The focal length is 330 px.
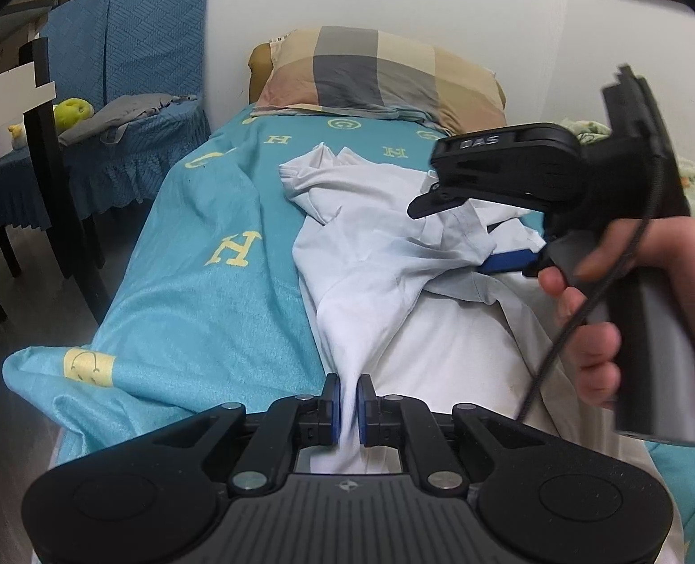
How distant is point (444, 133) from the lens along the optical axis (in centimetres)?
76.9

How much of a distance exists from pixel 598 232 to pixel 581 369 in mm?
72

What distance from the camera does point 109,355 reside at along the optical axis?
0.179 m

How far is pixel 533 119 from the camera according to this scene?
3.558ft

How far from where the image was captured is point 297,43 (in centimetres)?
75.6

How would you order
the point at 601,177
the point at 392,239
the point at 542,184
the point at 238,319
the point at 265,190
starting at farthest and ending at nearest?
1. the point at 265,190
2. the point at 392,239
3. the point at 238,319
4. the point at 542,184
5. the point at 601,177

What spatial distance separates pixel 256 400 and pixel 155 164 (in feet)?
2.579

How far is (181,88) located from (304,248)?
3.339ft

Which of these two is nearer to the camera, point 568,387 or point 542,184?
point 542,184

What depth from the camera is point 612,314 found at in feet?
0.381

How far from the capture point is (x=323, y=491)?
56mm

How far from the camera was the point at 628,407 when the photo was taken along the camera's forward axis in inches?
3.69

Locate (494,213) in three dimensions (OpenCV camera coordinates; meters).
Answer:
(0.157, -0.076, 0.330)

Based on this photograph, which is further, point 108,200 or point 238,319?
point 108,200

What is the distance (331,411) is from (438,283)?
16.0 cm

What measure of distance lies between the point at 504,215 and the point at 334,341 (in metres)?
0.263

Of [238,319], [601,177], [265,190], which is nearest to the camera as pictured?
[601,177]

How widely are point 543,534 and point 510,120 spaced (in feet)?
4.535

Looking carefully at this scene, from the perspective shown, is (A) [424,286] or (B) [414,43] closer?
(A) [424,286]

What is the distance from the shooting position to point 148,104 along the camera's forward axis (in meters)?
0.663

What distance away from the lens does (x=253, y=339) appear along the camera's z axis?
21.0 cm

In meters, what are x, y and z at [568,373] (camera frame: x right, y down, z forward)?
(0.146, 0.058, 0.179)

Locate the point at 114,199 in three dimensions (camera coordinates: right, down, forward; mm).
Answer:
(-617, -232, 718)
